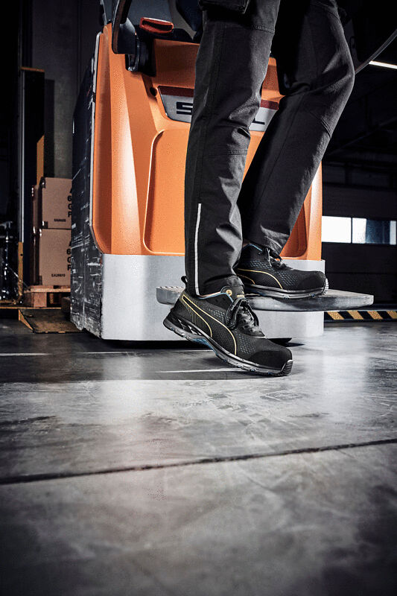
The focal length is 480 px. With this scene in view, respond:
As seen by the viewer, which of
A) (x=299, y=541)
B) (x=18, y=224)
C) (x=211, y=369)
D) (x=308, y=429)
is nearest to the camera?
(x=299, y=541)

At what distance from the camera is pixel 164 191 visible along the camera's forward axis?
215cm

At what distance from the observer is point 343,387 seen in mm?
1335

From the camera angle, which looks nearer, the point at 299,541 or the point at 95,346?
the point at 299,541

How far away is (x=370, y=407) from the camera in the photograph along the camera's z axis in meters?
1.10

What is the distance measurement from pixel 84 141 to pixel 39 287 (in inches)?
119

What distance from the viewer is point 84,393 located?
4.02 ft

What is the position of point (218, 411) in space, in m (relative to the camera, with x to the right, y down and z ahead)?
(0.04, 0.25, 1.05)

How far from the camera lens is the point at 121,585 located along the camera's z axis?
1.48 feet

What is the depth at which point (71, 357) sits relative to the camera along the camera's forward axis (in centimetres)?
183

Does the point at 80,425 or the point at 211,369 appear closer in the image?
the point at 80,425

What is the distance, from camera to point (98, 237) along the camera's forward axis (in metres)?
2.24

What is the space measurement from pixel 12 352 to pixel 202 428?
4.18ft

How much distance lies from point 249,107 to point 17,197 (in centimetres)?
804

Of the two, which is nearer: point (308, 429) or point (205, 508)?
point (205, 508)

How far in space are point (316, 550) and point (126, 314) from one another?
166 cm

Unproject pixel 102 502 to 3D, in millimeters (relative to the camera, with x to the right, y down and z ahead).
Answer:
(-121, 258, 611)

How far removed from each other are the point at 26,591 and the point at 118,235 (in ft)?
5.71

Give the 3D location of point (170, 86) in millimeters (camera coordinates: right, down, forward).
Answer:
(-125, -936, 2135)

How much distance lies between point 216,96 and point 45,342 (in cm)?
143

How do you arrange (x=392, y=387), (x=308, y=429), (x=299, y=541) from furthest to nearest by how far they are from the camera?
(x=392, y=387)
(x=308, y=429)
(x=299, y=541)

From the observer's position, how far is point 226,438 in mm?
859

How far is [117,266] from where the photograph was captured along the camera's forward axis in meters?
2.08
